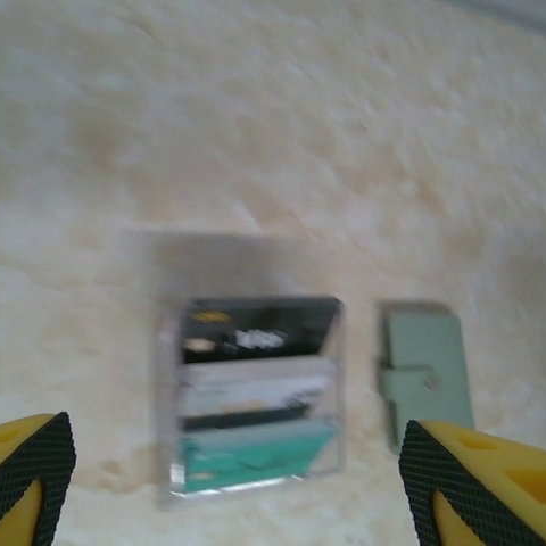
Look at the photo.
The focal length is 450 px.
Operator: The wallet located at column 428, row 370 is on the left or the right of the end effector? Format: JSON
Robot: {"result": "right"}
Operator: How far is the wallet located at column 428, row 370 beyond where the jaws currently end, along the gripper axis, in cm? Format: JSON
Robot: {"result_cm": 20.2}
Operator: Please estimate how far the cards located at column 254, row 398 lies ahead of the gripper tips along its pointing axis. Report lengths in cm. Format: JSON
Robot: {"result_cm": 12.6}
